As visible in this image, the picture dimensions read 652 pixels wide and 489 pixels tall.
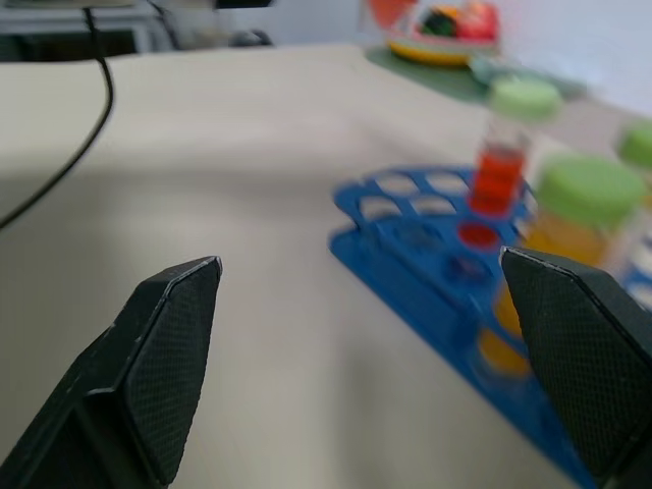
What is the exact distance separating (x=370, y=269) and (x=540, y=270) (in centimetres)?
17.4

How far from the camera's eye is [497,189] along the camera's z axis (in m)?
0.239

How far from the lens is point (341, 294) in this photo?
0.255 m

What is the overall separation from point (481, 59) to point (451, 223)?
43.7 centimetres

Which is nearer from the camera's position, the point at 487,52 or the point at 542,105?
the point at 542,105

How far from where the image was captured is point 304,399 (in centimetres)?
19.7

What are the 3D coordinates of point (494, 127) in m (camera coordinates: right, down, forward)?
(0.095, -0.063, 0.216)

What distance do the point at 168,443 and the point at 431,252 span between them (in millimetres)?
180

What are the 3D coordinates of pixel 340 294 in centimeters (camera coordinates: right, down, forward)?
(1.3, 3.2, 25.5)

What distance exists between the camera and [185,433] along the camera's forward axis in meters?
0.074

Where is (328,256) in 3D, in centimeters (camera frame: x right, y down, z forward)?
(0.6, 0.9, 28.3)

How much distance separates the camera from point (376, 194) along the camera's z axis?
0.268m

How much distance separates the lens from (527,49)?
638 millimetres

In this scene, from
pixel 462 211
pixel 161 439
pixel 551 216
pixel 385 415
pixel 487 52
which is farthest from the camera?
pixel 487 52

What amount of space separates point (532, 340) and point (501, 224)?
0.176 m

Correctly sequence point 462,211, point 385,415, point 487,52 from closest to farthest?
point 385,415, point 462,211, point 487,52

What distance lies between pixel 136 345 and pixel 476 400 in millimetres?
186

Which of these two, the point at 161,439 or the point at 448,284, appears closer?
the point at 161,439

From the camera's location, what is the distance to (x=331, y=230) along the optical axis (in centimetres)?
30.5

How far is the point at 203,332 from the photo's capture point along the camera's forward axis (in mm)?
85

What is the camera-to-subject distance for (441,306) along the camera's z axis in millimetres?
215

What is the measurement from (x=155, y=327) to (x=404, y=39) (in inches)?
27.74

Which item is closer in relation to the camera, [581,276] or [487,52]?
[581,276]
